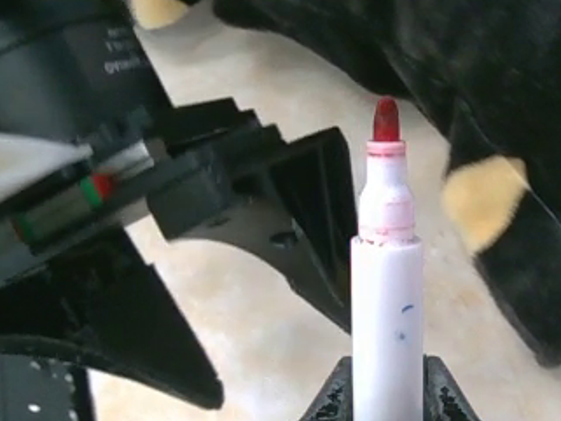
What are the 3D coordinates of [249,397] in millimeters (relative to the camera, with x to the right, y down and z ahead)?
(-15, 97, 393)

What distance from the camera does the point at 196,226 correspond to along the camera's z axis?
192 mm

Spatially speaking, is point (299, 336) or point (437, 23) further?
point (299, 336)

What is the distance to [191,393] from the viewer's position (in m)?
0.301

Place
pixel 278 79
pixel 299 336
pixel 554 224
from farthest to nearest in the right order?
pixel 278 79 → pixel 299 336 → pixel 554 224

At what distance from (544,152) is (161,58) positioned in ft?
1.006

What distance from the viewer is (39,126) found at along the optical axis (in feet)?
0.740

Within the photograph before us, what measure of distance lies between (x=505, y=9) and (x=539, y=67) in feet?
0.087

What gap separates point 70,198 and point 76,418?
256 mm

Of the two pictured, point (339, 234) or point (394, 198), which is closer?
point (394, 198)

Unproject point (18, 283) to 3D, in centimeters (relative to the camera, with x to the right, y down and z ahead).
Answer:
(-8.2, 2.4, 25.7)

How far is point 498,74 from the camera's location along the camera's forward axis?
0.307 metres

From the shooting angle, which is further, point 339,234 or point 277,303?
point 277,303

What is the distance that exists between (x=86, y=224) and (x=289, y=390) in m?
0.210

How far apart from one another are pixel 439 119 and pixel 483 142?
4.5 centimetres

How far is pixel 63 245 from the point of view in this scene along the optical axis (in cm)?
21.4

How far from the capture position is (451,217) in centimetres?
36.8

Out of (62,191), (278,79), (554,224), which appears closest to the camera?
(62,191)

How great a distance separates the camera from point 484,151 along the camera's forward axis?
351 mm

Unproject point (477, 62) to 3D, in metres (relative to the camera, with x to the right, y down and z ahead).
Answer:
(0.084, -0.063, 0.316)

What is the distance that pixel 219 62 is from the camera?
1.708 ft

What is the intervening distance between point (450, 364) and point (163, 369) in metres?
0.144

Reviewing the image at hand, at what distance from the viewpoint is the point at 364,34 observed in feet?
1.302
